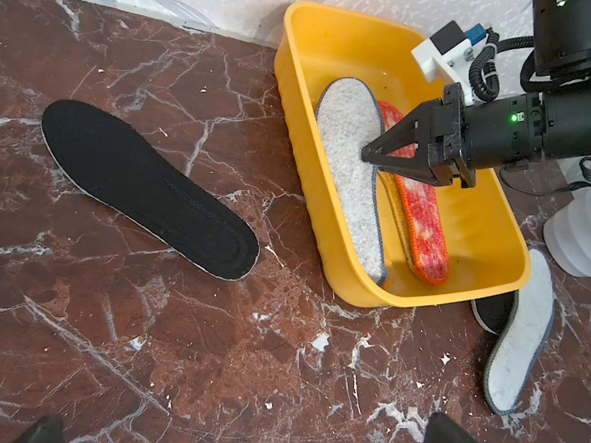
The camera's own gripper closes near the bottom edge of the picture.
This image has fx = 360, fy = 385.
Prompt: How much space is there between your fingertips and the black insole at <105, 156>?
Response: 29.7 centimeters

